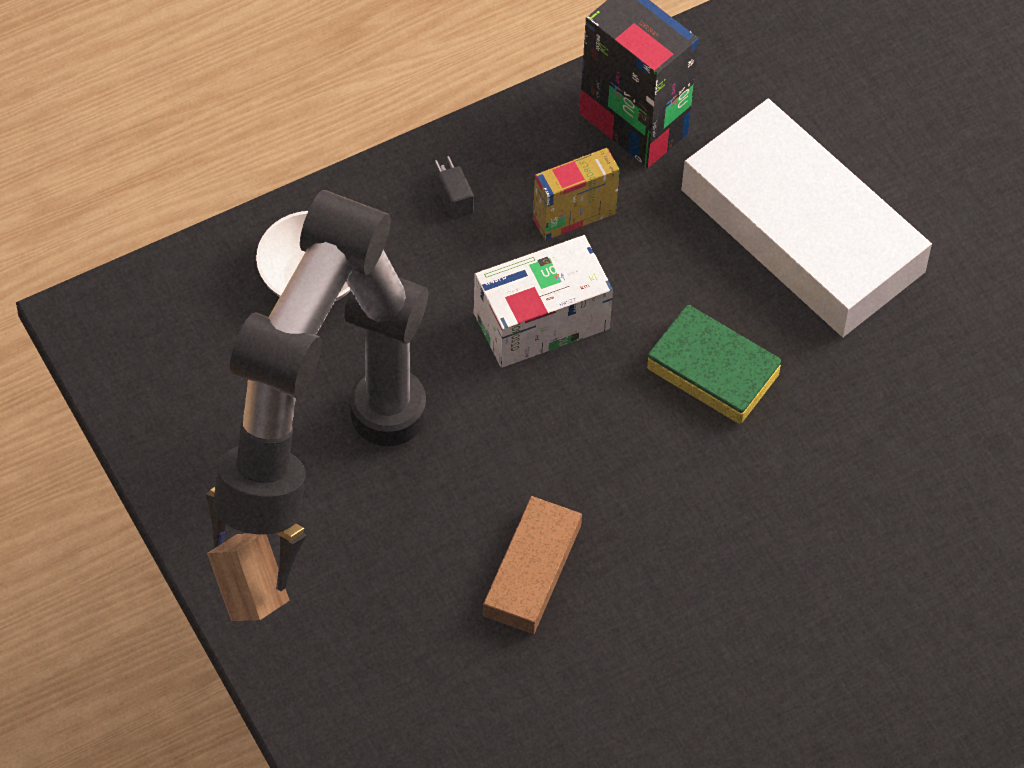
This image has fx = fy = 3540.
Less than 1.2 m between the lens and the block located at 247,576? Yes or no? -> No
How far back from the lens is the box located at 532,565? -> The depth is 3.20 m.
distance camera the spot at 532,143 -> It's roughly 3.46 m from the lens.
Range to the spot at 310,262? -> It's roughly 2.88 m from the lens.
